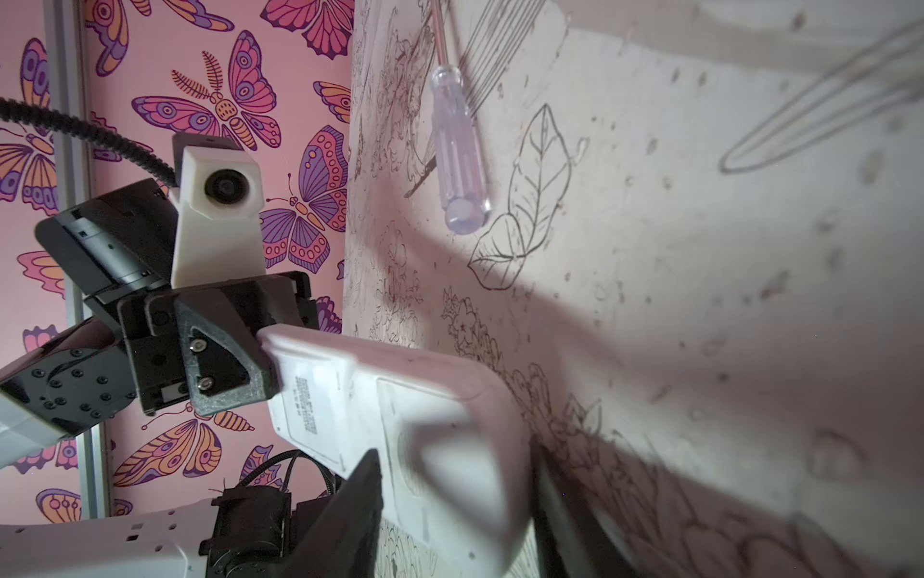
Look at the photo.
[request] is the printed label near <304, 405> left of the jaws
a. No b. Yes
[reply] b
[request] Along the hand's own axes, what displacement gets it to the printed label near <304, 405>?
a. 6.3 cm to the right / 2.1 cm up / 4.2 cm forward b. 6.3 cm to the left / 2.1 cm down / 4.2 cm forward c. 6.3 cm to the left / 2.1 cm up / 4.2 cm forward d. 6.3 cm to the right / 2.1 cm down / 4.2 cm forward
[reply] b
